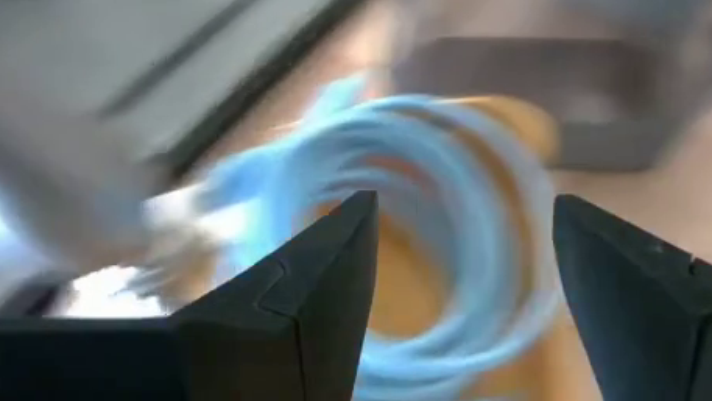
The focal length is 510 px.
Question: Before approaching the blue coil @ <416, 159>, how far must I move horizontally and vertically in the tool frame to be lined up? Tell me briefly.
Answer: Move 0.013m left and 0.053m down.

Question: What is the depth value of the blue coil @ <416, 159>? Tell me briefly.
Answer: Approximately 0.269m.

